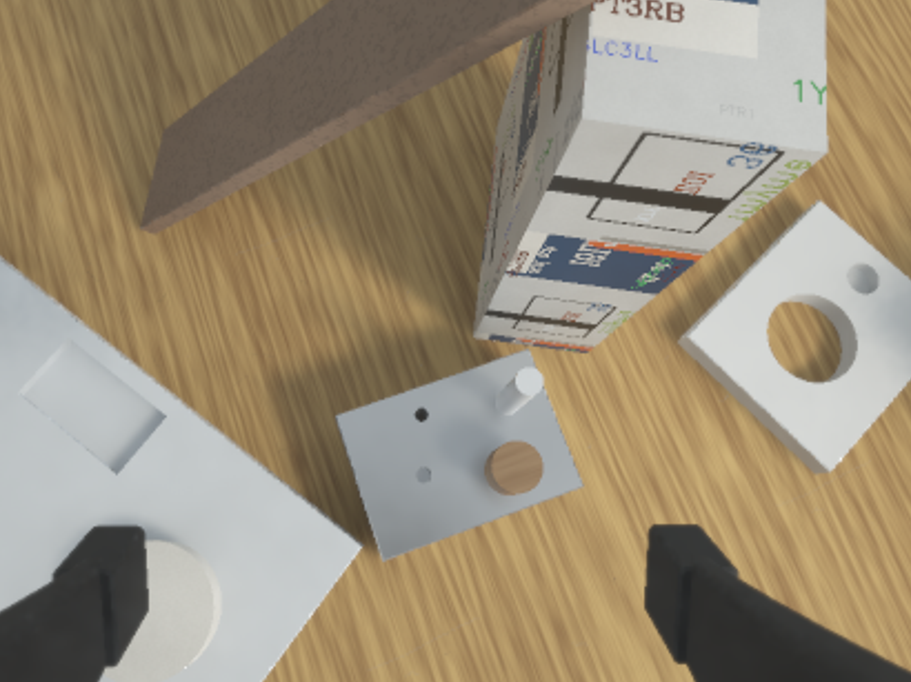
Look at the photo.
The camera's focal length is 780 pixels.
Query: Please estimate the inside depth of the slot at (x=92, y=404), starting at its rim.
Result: Roughly 0.5cm.
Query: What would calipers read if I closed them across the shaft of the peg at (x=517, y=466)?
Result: Roughly 1.7cm.
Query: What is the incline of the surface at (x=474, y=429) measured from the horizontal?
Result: Roughly 0 degrees.
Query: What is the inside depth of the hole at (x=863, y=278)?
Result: Roughly 0.6cm.
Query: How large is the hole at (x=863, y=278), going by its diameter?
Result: Roughly 1.3cm.
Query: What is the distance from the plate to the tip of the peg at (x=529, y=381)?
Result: Roughly 4.4cm.
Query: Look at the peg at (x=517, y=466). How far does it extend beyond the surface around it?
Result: Roughly 1.8cm.
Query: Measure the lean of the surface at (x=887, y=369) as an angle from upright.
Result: Roughly 90 degrees.
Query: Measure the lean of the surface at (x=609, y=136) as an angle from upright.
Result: Roughly 0 degrees.
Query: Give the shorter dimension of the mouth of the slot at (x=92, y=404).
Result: Roughly 2.5cm.
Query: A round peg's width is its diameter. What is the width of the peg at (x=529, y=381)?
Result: Roughly 0.9cm.
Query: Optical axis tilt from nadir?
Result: Roughly 14 degrees.
